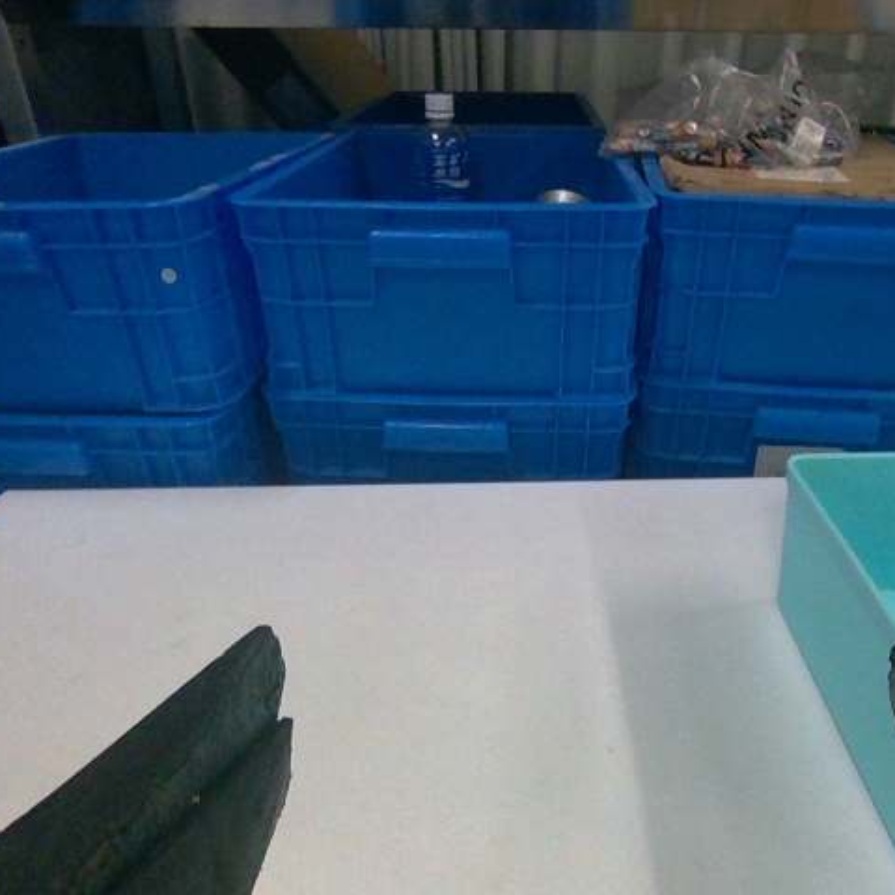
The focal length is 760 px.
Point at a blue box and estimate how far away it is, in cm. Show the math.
Pixel: (500, 293)
Edges: (256, 265), (638, 265)
Apparent size = 638 − 256 = 382 px
True size ≈ 28.6 cm
Depth = focal length × true size / apparent size = 760 × 28.6 / 382 = 56.9 cm
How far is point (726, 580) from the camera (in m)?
0.492
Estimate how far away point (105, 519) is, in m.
0.550
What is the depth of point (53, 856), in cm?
6.5
